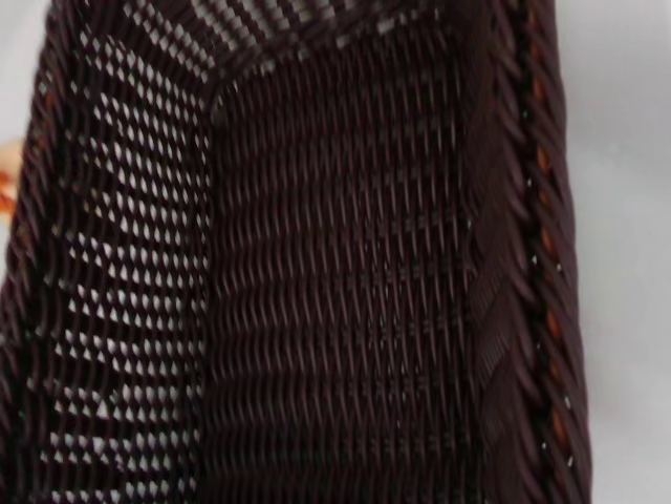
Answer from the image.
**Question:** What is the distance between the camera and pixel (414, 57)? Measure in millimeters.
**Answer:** In camera coordinates, pixel (414, 57) has a depth of 253 mm.

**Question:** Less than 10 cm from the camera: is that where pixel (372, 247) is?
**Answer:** No.

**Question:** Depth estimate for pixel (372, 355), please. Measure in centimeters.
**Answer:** Pixel (372, 355) lies at roughly 23.4 cm from the camera.

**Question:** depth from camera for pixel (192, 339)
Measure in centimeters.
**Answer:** The camera is separated from pixel (192, 339) by 26.8 cm.

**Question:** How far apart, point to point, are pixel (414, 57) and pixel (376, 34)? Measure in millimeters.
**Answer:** In the real scene, pixel (414, 57) and pixel (376, 34) are separated by 22 mm, point to point.

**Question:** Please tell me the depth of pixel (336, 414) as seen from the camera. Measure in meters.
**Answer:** Relative to the camera, pixel (336, 414) sits at a depth of 0.235 m.

